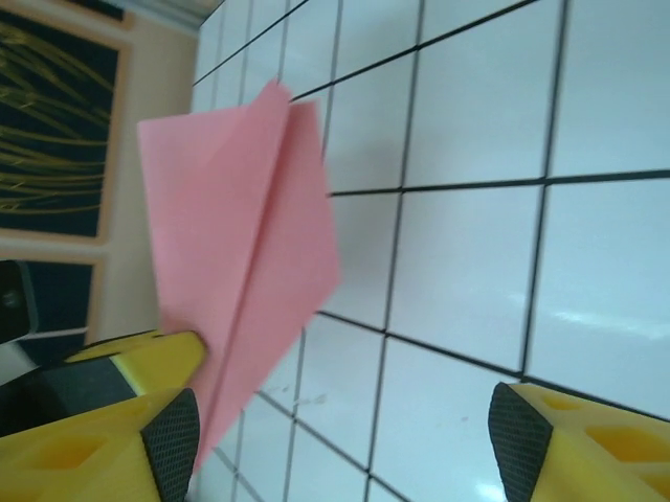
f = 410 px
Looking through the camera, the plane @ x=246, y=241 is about 0.202m away.
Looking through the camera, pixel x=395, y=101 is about 0.299m away.
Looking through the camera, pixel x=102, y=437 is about 0.070m away.
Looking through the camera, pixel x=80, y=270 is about 0.647m away.
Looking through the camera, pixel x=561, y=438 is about 0.066m away.
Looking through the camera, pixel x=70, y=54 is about 0.626m away.
